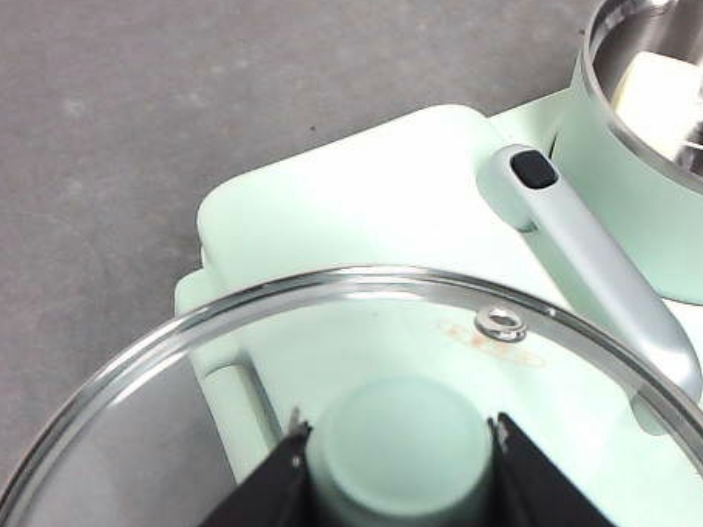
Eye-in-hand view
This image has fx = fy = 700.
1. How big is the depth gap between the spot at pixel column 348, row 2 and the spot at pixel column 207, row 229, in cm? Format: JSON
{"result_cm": 21.3}
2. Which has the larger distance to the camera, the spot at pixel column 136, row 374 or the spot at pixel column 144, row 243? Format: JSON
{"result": "spot at pixel column 144, row 243"}
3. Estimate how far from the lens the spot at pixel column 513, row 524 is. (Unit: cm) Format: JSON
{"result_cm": 8.8}
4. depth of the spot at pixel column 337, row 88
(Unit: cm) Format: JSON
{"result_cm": 51.0}
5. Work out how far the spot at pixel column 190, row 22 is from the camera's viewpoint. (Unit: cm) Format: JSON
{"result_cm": 55.1}
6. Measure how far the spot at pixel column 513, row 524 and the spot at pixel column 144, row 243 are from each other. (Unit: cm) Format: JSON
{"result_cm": 39.0}
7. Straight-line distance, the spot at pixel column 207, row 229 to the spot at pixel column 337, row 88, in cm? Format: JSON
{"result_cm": 20.6}
